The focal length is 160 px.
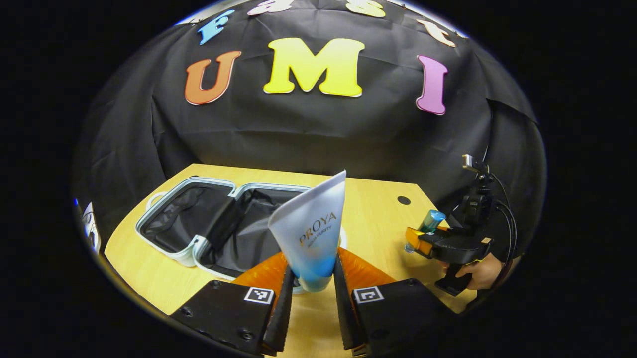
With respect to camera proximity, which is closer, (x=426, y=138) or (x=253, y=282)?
(x=253, y=282)

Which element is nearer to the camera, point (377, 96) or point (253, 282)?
point (253, 282)

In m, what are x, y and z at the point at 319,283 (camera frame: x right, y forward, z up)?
(0.002, 0.111, -0.102)

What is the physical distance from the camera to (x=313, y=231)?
8.4cm

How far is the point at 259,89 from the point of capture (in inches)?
17.17

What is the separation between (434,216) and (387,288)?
262 millimetres

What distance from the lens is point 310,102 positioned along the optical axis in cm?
45.9

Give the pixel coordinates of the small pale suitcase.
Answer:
(183, 219)

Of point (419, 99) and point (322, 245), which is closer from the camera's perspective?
point (322, 245)

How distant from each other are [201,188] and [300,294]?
1.411 ft

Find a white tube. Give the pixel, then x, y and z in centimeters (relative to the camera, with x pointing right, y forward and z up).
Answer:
(311, 223), at (-0.3, 8.1, -2.6)

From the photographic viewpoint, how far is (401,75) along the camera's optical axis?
373 millimetres

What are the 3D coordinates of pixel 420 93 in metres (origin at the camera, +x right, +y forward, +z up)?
(0.376, 0.397, 0.361)

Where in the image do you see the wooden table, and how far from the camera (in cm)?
[378, 214], 43.6 cm

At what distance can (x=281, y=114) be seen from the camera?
0.485m

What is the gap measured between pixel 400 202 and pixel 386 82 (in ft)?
1.562

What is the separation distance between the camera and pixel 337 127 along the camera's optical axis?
502 millimetres

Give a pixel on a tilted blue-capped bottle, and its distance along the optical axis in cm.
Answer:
(430,219), 24.5 cm

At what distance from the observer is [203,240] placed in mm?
216

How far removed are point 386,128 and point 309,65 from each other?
1.190 ft

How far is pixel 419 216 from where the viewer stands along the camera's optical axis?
0.427 metres
